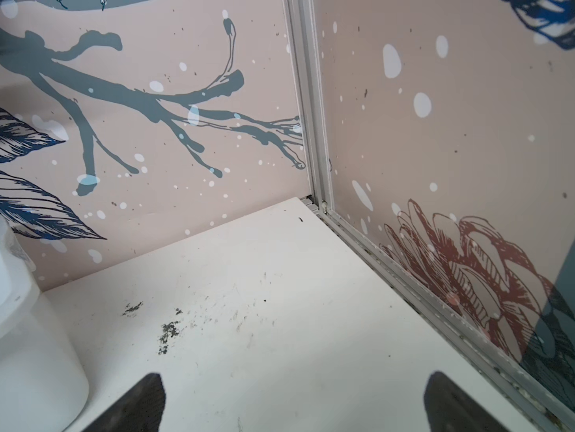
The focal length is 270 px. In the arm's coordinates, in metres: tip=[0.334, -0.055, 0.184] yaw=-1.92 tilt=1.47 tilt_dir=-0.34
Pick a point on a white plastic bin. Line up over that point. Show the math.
White plastic bin: pixel (2, 384)
Spot straight below the gripper: below the image
Offset right in the image ≈ -0.241 m
Offset up in the image ≈ 0.066 m
Image right, in the arm's axes = (cos(yaw), sin(yaw)) = (cos(-1.92), sin(-1.92)) = (-0.342, -0.940)
Image up, in the arm's axes = (-sin(yaw), cos(yaw)) = (0.940, -0.342)
Move = offset right × image right + offset up × image up = -0.241 × (-0.342, -0.940) + 0.066 × (0.940, -0.342) = (0.144, 0.204) m
New position = tip + move = (0.334, -0.055) + (0.144, 0.204) = (0.478, 0.149) m
Distance to move = √(0.144² + 0.204²) = 0.250 m
Already lined up (within 0.02 m)? 0.250 ≥ 0.02, so no
